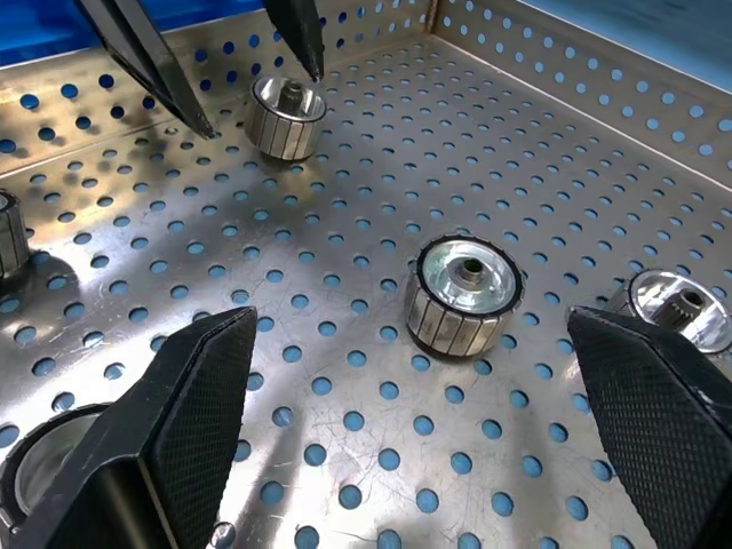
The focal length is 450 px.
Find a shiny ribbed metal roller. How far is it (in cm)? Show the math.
Position in the image: (466, 285)
Opposite edges: (434, 350), (487, 243)
Size in pixels = √((487 − 434)² + (350 − 243)²) = 119 px
True size ≈ 4.1 cm
Depth = focal length × true size / size in pixels = 450 × 4.1 / 119 = 15.5 cm
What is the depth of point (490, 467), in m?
0.135
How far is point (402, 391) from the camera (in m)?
0.148
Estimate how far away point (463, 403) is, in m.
0.148
